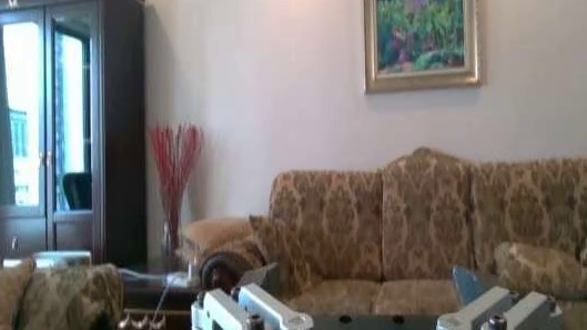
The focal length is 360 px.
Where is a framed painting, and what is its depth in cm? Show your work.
Pixel: (422, 33)
Endpoints: (366, 28), (478, 25)
Size in pixels = √((478 − 366)² + (28 − 25)²) = 112 px
True size ≈ 78.9 cm
Distance = focal length × true size / size in pixels = 360 × 78.9 / 112 = 253.6 cm
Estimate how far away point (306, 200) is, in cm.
238.8
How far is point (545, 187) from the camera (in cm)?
211.8
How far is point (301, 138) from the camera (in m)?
2.740
